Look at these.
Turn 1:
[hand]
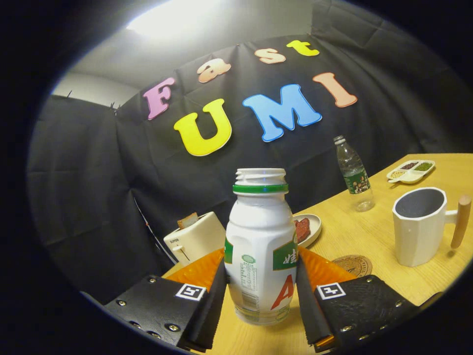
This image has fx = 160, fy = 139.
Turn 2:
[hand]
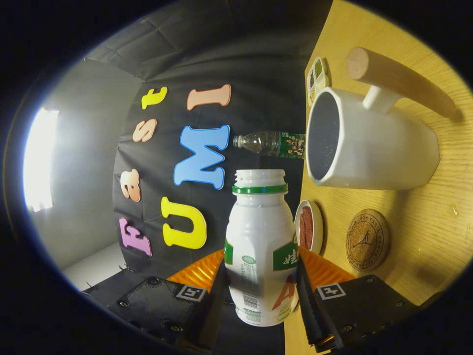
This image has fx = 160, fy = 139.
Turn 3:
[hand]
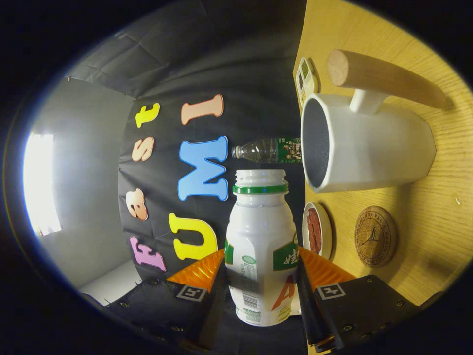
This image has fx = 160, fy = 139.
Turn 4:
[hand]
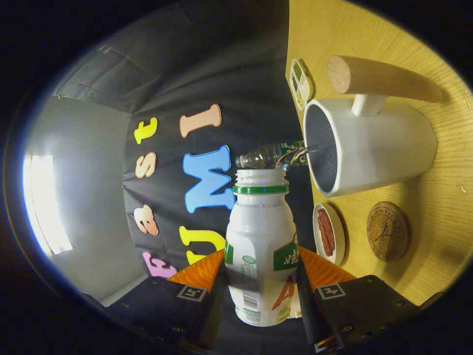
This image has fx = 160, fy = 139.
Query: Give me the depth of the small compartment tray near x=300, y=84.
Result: I'd say 378 mm.
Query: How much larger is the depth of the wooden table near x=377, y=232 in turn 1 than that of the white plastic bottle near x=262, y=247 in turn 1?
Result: Roughly 97 mm.
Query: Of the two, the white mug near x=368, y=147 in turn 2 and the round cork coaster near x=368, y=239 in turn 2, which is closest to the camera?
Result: The white mug.
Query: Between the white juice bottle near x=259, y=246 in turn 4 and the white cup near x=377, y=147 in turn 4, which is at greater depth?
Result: The white juice bottle is more distant.
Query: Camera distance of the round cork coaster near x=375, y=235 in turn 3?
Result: Somewhere near 120 mm.
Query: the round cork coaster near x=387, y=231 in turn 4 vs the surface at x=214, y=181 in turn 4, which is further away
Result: the surface at x=214, y=181 in turn 4
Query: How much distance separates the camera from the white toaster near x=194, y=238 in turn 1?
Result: Close to 368 mm.
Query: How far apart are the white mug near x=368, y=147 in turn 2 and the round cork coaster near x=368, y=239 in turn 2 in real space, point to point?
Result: Roughly 137 mm.
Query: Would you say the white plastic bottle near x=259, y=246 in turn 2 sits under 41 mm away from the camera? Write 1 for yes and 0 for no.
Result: 0
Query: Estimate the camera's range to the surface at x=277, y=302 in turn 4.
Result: Close to 90 mm.
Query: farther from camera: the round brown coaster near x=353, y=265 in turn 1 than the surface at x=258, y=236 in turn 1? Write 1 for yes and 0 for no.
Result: 1
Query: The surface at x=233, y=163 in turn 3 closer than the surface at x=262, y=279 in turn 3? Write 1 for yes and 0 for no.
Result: 0
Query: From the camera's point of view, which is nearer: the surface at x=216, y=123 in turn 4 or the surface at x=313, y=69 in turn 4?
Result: The surface at x=313, y=69 in turn 4 is in front.
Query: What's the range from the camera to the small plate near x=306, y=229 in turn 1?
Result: Looks like 317 mm.
